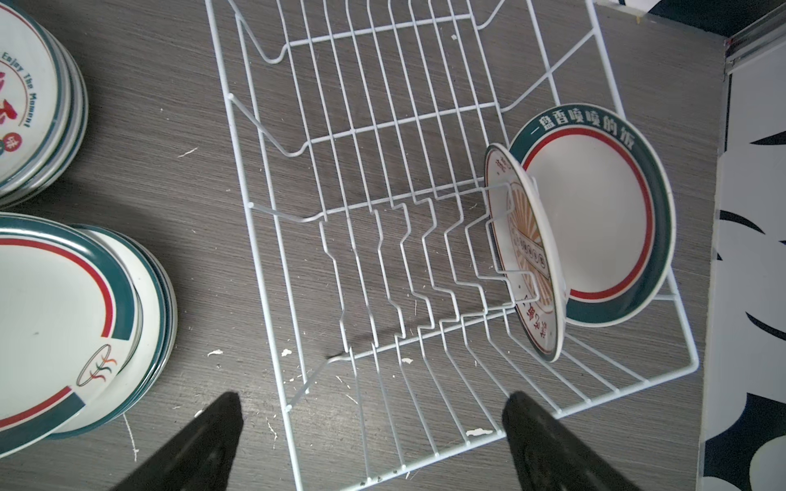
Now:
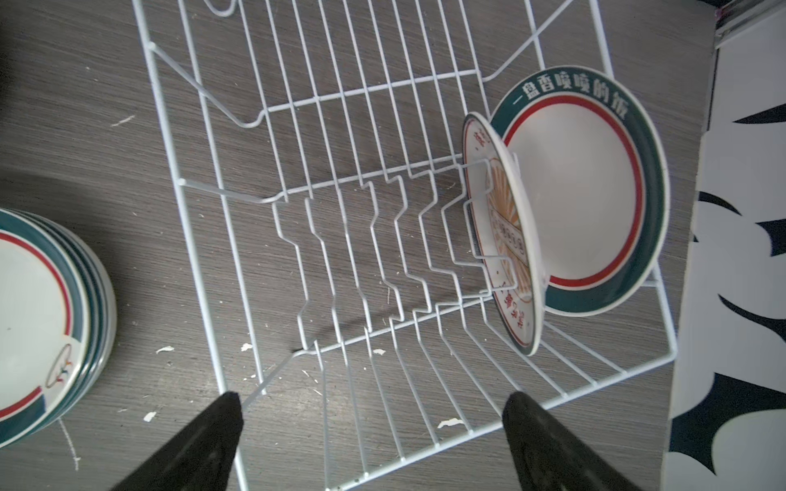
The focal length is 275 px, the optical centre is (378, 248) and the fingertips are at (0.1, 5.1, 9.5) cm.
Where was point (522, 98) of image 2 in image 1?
[539, 129]
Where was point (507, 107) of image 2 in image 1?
[525, 137]
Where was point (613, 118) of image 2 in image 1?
[622, 149]
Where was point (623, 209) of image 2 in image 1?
[635, 228]
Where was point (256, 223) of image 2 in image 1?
[297, 239]
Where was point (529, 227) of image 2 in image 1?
[550, 243]
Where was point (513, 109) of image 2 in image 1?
[530, 139]
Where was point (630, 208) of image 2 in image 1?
[641, 227]
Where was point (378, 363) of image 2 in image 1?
[406, 372]
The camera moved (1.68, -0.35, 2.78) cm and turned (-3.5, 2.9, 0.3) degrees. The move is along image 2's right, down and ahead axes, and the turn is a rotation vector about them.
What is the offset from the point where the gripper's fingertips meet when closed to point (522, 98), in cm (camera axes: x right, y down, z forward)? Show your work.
Same point in image 1: (539, 129)
Lens distortion: small
Corrected for the turn = (539, 129) rotated by (3.5, -2.9, -0.3) degrees = (524, 111)
Disparity in y = 111 - 98 = 13 px
Pixels from centre = 111 - 248 = -137 px
Depth = (focal length * move down - pixels from centre * move ahead) / disparity = (275 * (-0.35) - (-137) * 2.78) / 13 = (-96.25 - (-380.86)) / 13 = 284.61 / 13 = 21.9 cm
Right of the camera ~ 11.6 cm
Down from the camera ~ -11.1 cm
From the fingertips = (right, down, depth) - fingertips = (11.6, -11.1, 21.9) - (0.1, 5.1, 9.5) = (11.5, -16.2, 12.4) cm
Is that point where the fingertips would close? no
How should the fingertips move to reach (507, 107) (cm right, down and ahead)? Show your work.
Same point in image 1: (525, 137)
Lens distortion: small
Corrected for the turn = (525, 137) rotated by (3.5, -2.9, -0.3) degrees = (511, 119)
Disparity in y = 119 - 107 = 12 px
Pixels from centre = 119 - 248 = -129 px
Depth = (focal length * move down - pixels from centre * move ahead) / disparity = (275 * (-0.35) - (-129) * 2.78) / 12 = (-96.25 - (-358.62)) / 12 = 262.37 / 12 = 21.9 cm
Right of the camera ~ 10.3 cm
Down from the camera ~ -10.4 cm
From the fingertips = (right, down, depth) - fingertips = (10.3, -10.4, 21.9) - (0.1, 5.1, 9.5) = (10.2, -15.5, 12.4) cm
Is that point where the fingertips would close? no
